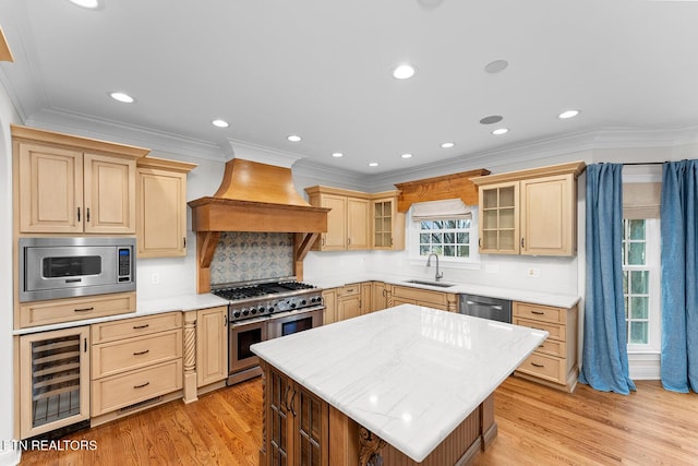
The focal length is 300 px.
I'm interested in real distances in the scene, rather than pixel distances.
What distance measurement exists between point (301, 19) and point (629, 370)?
4388 millimetres

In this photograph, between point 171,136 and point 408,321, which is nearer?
point 408,321

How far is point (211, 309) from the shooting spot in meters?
2.95

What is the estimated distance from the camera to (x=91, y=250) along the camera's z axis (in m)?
2.41

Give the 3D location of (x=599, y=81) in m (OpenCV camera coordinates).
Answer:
(1.73, -1.05, 2.09)

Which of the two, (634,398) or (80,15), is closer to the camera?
(80,15)

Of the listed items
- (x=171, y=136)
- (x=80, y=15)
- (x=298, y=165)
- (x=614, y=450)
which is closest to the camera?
(x=80, y=15)

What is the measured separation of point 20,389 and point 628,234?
556 cm

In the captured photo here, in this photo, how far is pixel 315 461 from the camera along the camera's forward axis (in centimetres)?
143

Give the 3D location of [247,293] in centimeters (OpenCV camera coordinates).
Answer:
(-116, 68, 343)

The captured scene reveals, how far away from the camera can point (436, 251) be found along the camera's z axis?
15.2 ft

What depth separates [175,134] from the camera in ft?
10.4

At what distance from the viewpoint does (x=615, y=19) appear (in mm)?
1501

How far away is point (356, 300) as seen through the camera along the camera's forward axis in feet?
14.7

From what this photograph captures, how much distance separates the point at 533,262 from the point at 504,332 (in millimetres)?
1983

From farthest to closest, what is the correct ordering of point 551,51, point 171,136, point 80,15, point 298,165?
1. point 298,165
2. point 171,136
3. point 551,51
4. point 80,15

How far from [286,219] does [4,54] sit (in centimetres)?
260

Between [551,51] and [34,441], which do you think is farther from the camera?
[34,441]

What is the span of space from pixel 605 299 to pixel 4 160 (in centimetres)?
506

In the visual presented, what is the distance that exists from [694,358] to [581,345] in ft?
2.91

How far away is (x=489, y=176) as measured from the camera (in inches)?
144

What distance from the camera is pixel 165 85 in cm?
216

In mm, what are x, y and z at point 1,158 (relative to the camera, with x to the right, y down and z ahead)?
(-2273, -485, 1981)
